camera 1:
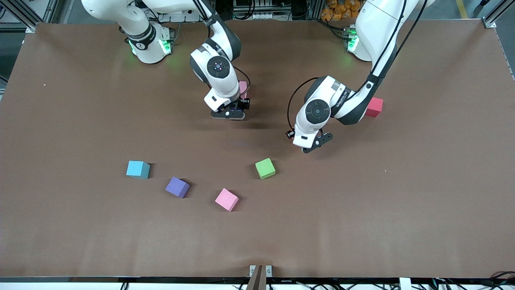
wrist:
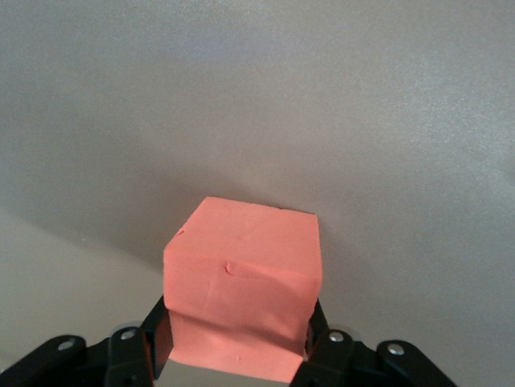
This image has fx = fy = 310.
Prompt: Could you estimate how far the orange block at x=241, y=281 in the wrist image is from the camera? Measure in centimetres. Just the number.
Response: 11.5

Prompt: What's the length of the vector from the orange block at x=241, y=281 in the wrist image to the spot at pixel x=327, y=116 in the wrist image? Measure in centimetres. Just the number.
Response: 8.8

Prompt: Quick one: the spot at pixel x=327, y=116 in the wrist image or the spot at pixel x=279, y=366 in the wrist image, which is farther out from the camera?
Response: spot at pixel x=327, y=116 in the wrist image

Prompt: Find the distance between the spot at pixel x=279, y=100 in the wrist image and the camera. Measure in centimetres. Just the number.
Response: 15.0

